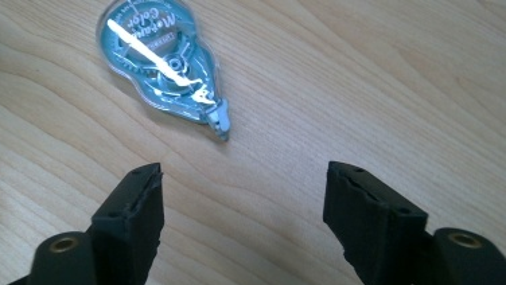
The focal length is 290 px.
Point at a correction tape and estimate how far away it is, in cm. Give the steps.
Pixel: (156, 53)
Edges: (136, 87), (208, 52)
Span in the image = √((208 - 136)² + (87 - 52)²) = 80 px
Real span ≈ 3.9 cm
Depth = focal length × real span / span in the image = 290 × 3.9 / 80 = 14.1 cm
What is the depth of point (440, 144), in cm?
13.9
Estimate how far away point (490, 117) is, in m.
0.143
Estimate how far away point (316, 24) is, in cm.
16.1
